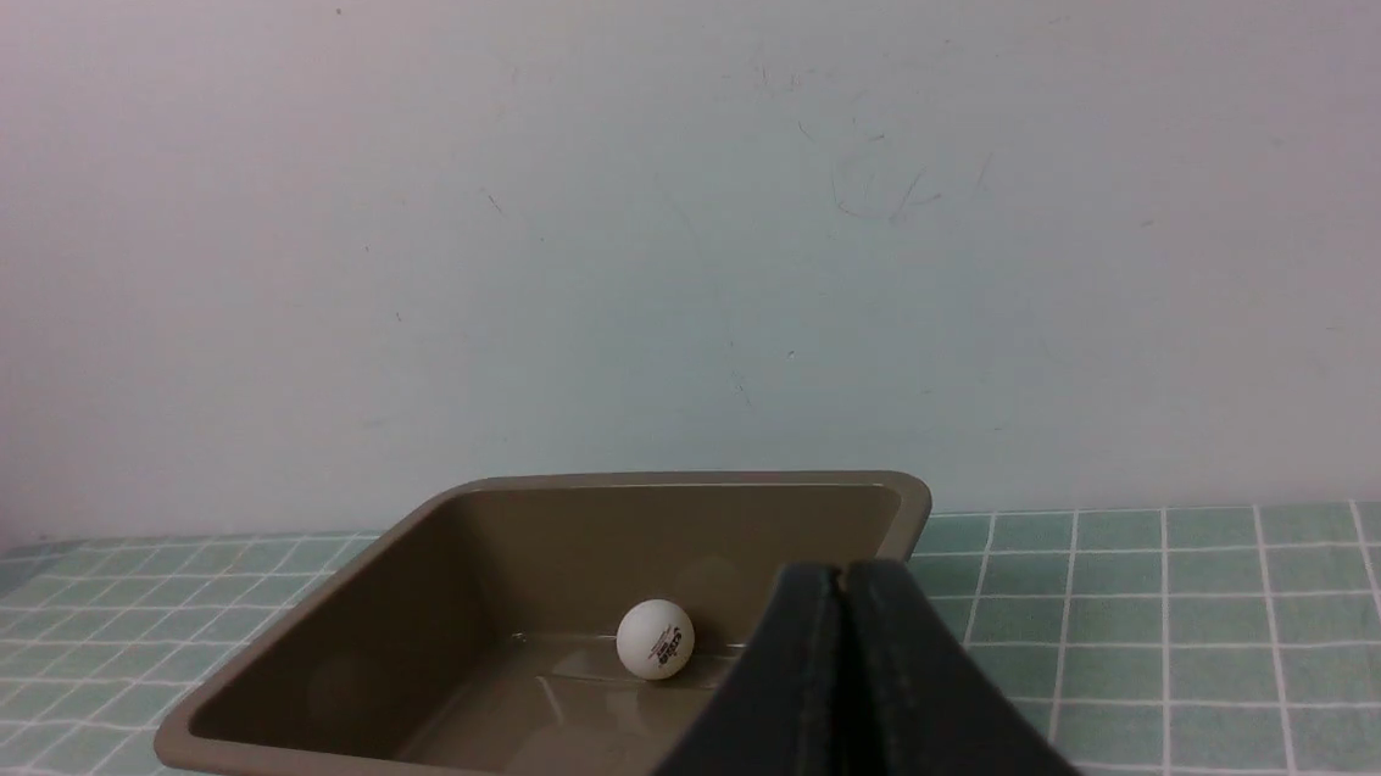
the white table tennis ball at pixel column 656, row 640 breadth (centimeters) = 4.1
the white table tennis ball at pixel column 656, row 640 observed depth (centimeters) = 56.8
